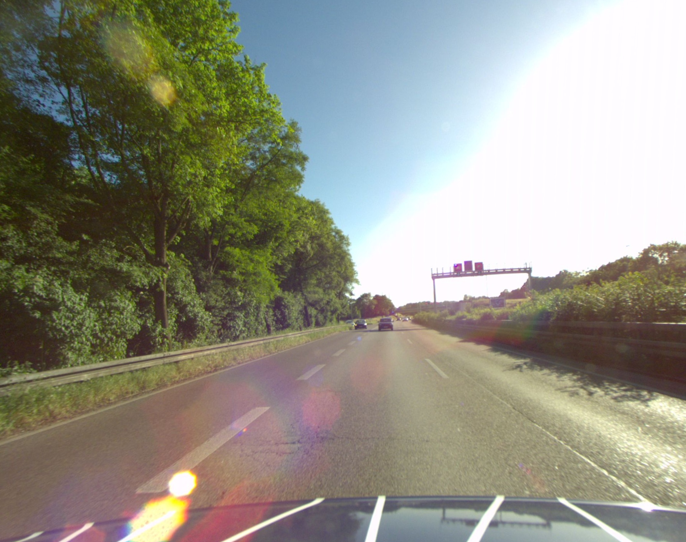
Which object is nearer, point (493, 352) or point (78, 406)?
point (78, 406)

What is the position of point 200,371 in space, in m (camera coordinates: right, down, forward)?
(-4.24, 3.07, 10.85)

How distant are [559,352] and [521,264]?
48655 mm

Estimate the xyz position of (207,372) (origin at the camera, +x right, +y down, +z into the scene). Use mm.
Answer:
(-4180, 3246, 11255)

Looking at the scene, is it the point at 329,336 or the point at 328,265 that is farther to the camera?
the point at 328,265

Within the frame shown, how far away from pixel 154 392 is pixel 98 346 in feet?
11.2

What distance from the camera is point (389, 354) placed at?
49.5 ft

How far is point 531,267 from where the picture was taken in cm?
5442

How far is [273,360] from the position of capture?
15143mm

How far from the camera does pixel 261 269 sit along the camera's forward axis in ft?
76.8

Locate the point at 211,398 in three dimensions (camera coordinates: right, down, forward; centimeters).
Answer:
(-291, 290, 796)

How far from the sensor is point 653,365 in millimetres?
7335

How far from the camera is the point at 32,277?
10293 mm

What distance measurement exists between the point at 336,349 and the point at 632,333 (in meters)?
13.7

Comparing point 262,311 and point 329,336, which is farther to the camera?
point 329,336

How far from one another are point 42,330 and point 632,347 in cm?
1442

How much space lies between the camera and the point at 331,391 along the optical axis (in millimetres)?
7982

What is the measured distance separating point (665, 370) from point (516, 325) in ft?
31.1

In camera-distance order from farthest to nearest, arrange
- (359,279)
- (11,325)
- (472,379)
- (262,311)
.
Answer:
(359,279) > (262,311) > (11,325) > (472,379)

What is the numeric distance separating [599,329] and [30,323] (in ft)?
49.6

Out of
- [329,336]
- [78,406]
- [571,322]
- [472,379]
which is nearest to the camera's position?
[78,406]

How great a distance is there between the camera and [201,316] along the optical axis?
16736 millimetres

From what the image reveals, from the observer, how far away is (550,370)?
29.4 feet
